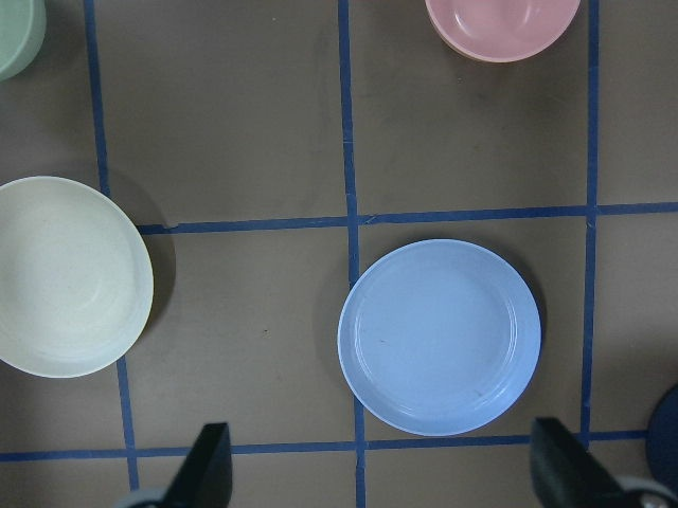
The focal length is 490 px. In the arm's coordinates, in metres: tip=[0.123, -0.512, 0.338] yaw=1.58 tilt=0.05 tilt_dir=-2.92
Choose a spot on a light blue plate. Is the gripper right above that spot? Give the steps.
Light blue plate: pixel (441, 337)
Going straight down, the gripper lands at: (358, 291)
Offset right in the image ≈ 0.084 m
Offset up in the image ≈ -0.050 m
Image right, in the arm's axes = (cos(yaw), sin(yaw)) = (cos(1.58), sin(1.58)) = (-0.009, 1.000)
Image up, in the arm's axes = (-sin(yaw), cos(yaw)) = (-1.000, -0.009)
Move = offset right × image right + offset up × image up = 0.084 × (-0.009, 1.000) + (-0.050) × (-1.000, -0.009) = (0.049, 0.084) m
New position = tip + move = (0.123, -0.512) + (0.049, 0.084) = (0.172, -0.428) m
Length of the move = √(0.049² + 0.084²) = 0.097 m
Lined up (within 0.02 m)? 0.097 ≥ 0.02, so no
